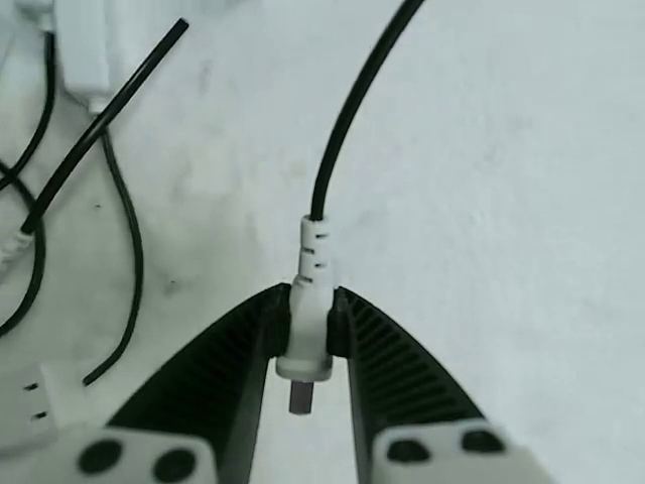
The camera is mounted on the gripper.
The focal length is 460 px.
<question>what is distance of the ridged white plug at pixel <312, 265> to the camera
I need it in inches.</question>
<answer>Roughly 5.1in from the viewpoint.</answer>
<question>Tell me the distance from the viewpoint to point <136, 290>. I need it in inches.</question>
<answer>Around 8.0in.</answer>
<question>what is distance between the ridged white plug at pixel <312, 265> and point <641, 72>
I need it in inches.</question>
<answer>Around 7.8in.</answer>
